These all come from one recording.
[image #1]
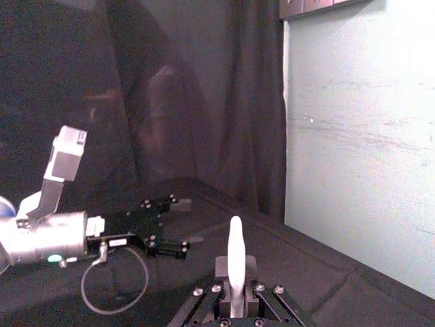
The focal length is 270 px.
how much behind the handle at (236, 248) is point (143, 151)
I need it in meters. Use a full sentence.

Point (143, 151) is farther from the camera than the handle at (236, 248) by 0.672 m.

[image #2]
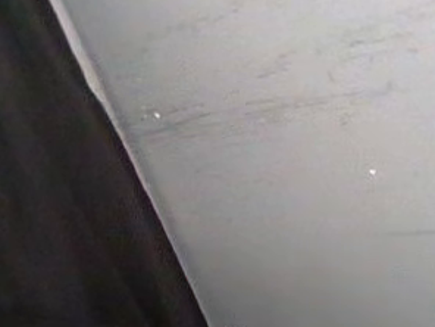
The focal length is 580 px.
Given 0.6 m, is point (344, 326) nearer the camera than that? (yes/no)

no

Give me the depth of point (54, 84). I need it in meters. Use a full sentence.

Relative to the camera, point (54, 84) sits at a depth of 0.921 m.

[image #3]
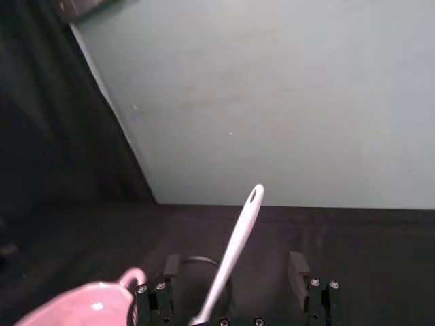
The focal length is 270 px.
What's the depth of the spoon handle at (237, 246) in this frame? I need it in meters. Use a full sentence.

Measured from the camera, the spoon handle at (237, 246) is 0.208 m away.

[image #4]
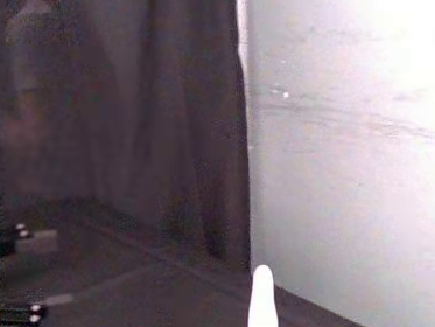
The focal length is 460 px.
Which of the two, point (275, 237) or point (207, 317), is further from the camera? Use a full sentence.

From the camera's viewpoint, the farther of point (275, 237) and point (207, 317) is point (275, 237).

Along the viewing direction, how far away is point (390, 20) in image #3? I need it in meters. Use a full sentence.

Point (390, 20) in image #3 is at a depth of 0.518 m.

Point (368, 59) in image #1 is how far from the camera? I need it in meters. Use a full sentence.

Seen from the camera, point (368, 59) in image #1 lies at a depth of 0.651 m.

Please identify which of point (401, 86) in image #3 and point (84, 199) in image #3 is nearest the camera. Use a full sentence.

Measured from the camera, the closer of point (401, 86) in image #3 and point (84, 199) in image #3 is point (401, 86) in image #3.

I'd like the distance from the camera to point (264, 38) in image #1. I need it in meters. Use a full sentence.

The distance between the lens and point (264, 38) in image #1 is 0.803 m.

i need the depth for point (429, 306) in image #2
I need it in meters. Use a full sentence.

As far as I can tell, point (429, 306) in image #2 is 0.772 m from the camera.

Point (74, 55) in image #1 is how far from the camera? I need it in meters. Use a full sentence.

As far as I can tell, point (74, 55) in image #1 is 0.656 m from the camera.

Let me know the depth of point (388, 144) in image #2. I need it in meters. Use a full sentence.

The distance from the camera to point (388, 144) in image #2 is 0.710 m.

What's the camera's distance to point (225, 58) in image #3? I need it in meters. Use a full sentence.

From the lens, point (225, 58) in image #3 is about 0.690 m away.

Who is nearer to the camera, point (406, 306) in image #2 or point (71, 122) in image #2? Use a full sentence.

Looking at point (406, 306) in image #2 and point (71, 122) in image #2, the camera sits closer to point (406, 306) in image #2.

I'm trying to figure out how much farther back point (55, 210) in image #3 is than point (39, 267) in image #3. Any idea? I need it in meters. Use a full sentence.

Compared with point (39, 267) in image #3, point (55, 210) in image #3 is farther from the lens by 0.246 m.

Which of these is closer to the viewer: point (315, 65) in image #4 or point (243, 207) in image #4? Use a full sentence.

Of point (243, 207) in image #4 and point (315, 65) in image #4, the one nearer the lens is point (315, 65) in image #4.

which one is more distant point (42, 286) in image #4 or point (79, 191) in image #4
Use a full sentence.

From the camera's viewpoint, the farther of point (42, 286) in image #4 and point (79, 191) in image #4 is point (79, 191) in image #4.

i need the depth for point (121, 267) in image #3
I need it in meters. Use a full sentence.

Point (121, 267) in image #3 sits 0.446 m from the camera.

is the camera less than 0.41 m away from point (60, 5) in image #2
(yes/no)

no

